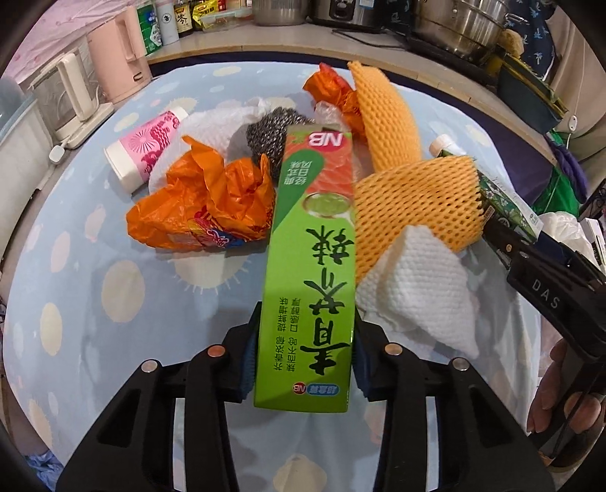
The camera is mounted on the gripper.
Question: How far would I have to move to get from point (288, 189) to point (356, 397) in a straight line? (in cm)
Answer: roughly 13.0 centimeters

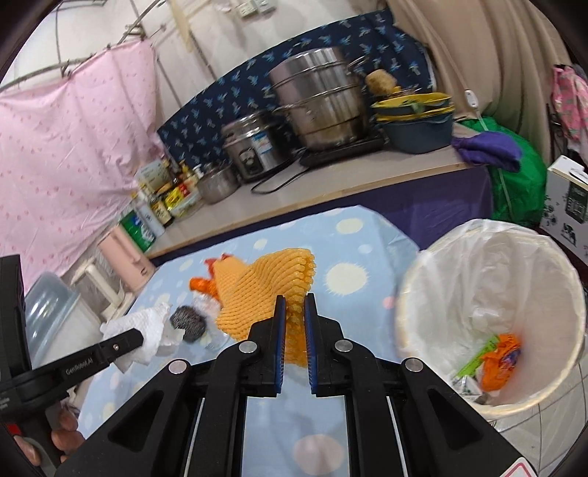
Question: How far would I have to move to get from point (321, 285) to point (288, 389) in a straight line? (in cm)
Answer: roughly 15.9 centimeters

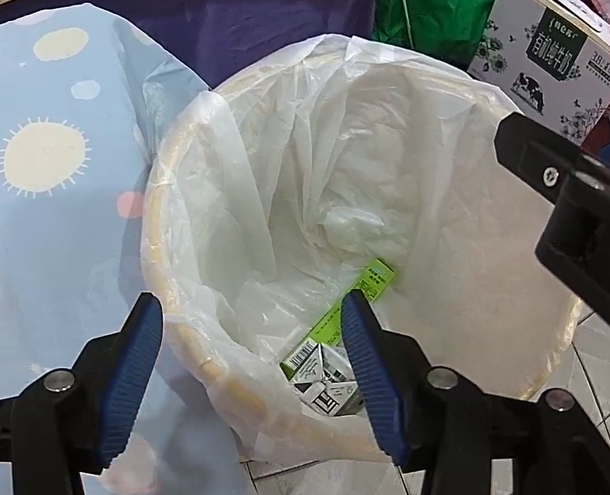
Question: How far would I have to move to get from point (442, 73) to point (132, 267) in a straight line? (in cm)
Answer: roughly 23.4 centimeters

